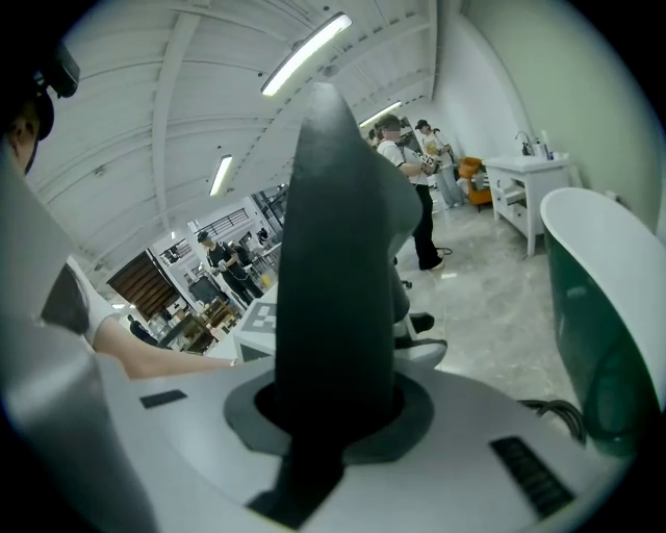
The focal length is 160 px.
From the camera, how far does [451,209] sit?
2.480 meters

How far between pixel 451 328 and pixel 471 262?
31.60 inches

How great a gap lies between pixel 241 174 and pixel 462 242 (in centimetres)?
468.4

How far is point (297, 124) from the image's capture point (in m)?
2.563

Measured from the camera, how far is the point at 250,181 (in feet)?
12.777

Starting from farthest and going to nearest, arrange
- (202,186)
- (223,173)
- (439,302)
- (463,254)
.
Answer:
(202,186)
(223,173)
(463,254)
(439,302)

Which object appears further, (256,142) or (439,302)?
(256,142)

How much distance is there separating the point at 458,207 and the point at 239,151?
4.330 metres

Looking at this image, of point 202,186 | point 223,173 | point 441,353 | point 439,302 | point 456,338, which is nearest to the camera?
point 441,353

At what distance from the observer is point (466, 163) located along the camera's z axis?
7.612 feet

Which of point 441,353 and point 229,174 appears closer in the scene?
point 441,353

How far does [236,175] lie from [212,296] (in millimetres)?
3074

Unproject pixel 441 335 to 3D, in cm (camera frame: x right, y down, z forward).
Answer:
(73.8, 45.7, 91.0)

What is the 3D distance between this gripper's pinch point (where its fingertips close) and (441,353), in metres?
0.107

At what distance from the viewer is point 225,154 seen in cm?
217.4

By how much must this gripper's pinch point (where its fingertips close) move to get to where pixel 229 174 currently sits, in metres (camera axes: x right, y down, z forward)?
(-2.398, -2.232, 2.782)

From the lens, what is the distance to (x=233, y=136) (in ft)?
6.152

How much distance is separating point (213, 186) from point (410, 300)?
3696 mm

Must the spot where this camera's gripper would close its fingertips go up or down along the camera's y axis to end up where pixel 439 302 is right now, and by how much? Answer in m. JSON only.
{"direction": "down", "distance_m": 0.222}

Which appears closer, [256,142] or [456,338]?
[456,338]

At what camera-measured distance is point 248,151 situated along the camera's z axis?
8.409ft

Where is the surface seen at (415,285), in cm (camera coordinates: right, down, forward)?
(81.1, 16.5, 145.9)

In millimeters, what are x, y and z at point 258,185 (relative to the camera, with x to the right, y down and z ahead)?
(-2501, -2759, 4544)

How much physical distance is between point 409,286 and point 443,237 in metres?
1.061

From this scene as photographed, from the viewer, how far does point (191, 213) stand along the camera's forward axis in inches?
123.50

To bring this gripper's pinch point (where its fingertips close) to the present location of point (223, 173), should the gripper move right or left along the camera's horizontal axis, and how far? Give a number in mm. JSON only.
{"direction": "left", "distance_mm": 1983}

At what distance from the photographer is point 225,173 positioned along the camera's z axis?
225.4cm
